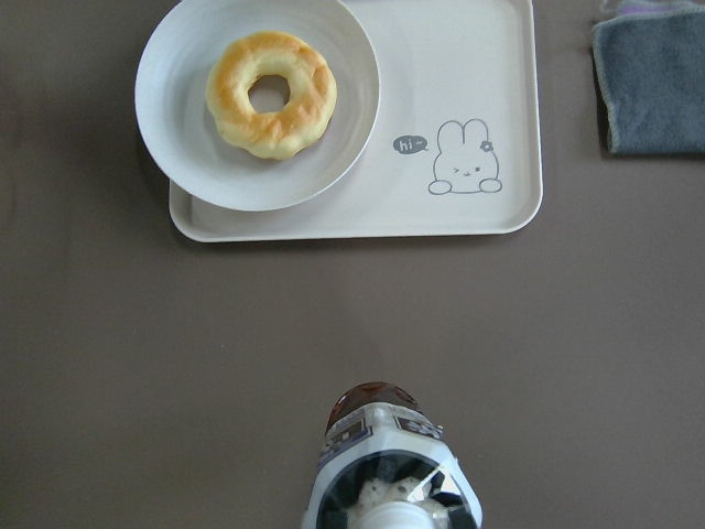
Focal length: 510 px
How far does the camera sit from the surface at (289,173)?
about 42.9 cm

Please tell me the depth of the surface at (513,334) as seen from the camera.
about 41.0 cm

What is the depth value of the surface at (206,367)?
about 42.6 cm

distance the surface at (61,353) and the surface at (289,173)
about 25.0 cm

Would you say the surface at (274,510) lies more than 60 cm from where the camera is? True or false?
false

Between the surface at (206,367) and the surface at (144,256), how far is it?
about 11.1 cm

